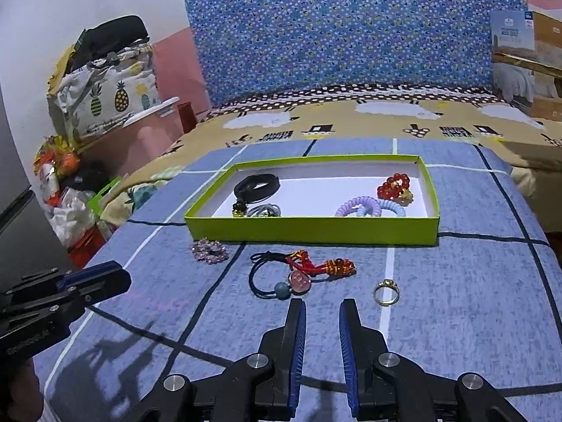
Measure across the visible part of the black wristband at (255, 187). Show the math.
Real size ≈ 6.4 cm
Edges: (234, 193), (279, 182)
Apparent size = sqrt((279 - 234)^2 + (193 - 182)^2) = 46 px
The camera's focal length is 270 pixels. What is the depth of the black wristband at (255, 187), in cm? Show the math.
Depth = focal length * real size / apparent size = 270 * 6.4 / 46 = 37.6 cm
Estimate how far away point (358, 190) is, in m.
0.348
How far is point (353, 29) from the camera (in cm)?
109.8
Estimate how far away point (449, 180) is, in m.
0.342
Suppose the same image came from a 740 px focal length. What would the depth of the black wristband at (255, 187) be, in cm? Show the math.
Depth = focal length * real size / apparent size = 740 * 6.4 / 46 = 103.0 cm
